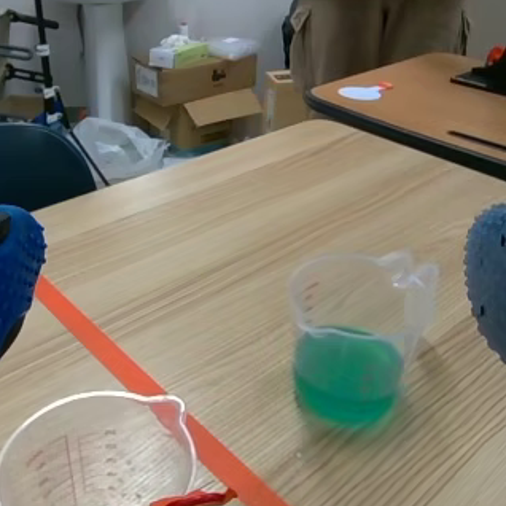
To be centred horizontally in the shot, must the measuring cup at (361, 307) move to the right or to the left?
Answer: Left.
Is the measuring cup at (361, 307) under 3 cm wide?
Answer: No.
